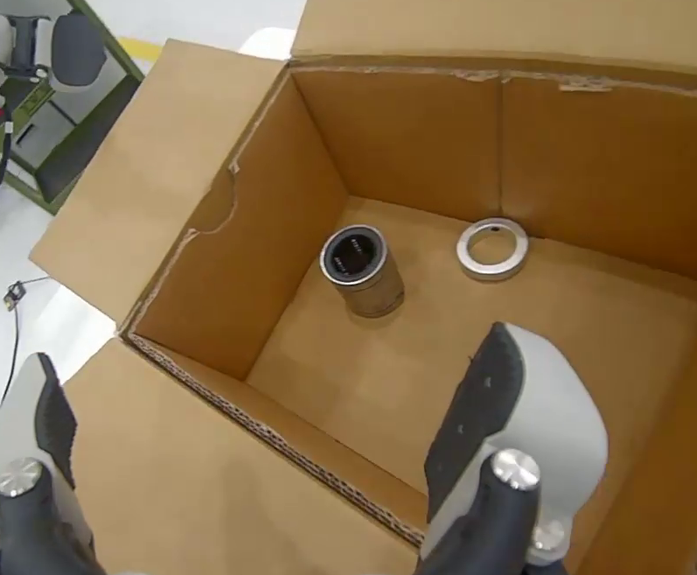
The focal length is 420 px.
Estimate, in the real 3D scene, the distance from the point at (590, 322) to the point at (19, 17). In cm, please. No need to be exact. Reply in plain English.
About 48 cm.
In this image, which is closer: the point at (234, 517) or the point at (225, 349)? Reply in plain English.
Pretty sure it's the point at (234, 517).
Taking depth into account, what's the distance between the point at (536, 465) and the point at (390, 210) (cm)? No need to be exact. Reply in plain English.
Somewhere around 35 cm.
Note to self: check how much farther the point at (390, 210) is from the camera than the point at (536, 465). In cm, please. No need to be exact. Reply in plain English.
Roughly 34 cm.
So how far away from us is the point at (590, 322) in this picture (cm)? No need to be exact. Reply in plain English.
Somewhere near 32 cm.
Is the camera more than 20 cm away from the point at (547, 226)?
yes
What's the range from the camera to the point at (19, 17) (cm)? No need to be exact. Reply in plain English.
Looks like 28 cm.
